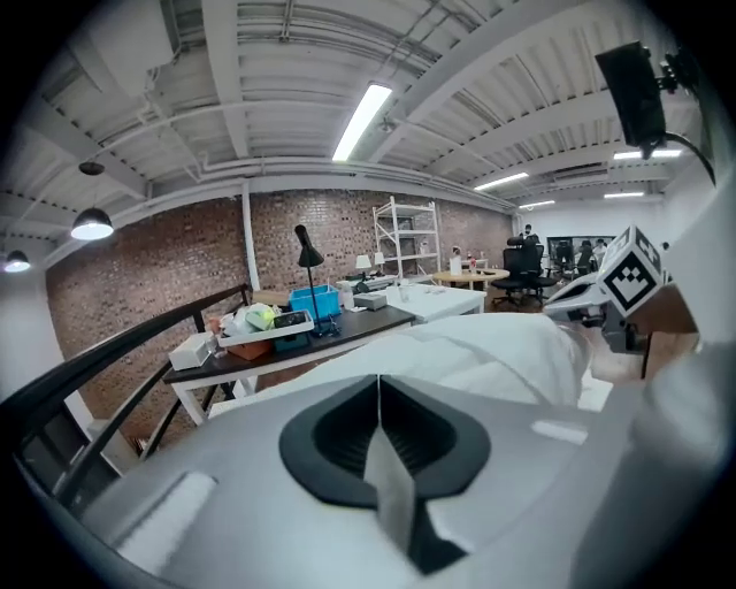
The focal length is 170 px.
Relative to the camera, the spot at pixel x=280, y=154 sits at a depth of 2.14 m.
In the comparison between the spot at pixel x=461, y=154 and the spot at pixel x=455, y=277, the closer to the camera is the spot at pixel x=455, y=277.
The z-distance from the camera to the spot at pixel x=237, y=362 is 0.56 m.
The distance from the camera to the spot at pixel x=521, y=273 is 2.35 m.
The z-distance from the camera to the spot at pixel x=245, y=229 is 2.10 m.
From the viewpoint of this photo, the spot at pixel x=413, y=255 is 2.84 m away.
